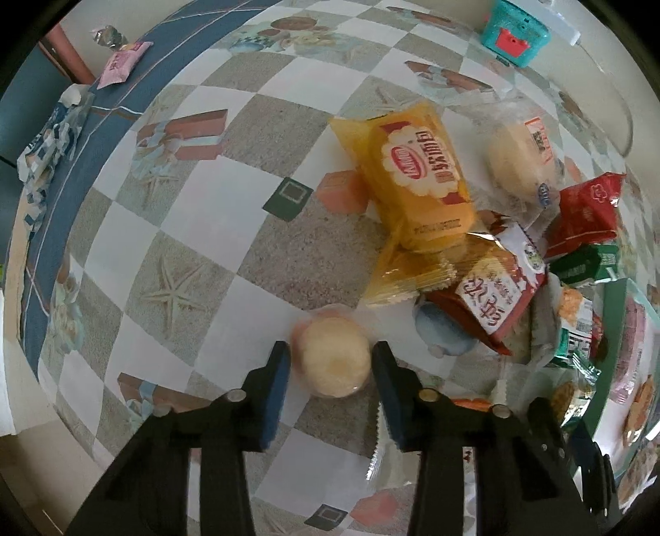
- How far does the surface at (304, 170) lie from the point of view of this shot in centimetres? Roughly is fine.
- about 14 centimetres
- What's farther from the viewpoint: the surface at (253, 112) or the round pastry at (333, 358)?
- the surface at (253, 112)
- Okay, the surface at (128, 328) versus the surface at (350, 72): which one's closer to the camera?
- the surface at (128, 328)
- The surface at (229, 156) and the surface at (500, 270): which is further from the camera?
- the surface at (229, 156)
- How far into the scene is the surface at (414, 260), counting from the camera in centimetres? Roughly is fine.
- about 11 centimetres
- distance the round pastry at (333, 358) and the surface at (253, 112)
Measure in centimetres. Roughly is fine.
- about 17 centimetres
